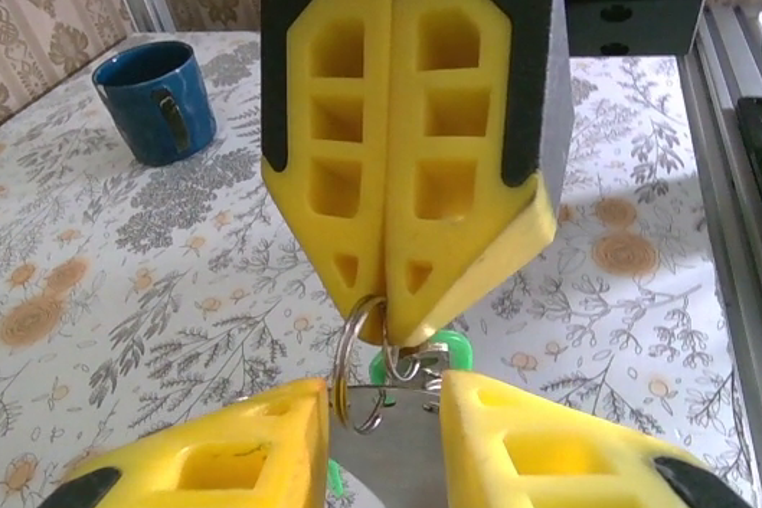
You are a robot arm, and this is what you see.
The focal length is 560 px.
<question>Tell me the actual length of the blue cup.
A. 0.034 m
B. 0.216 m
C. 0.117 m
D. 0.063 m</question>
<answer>C.</answer>
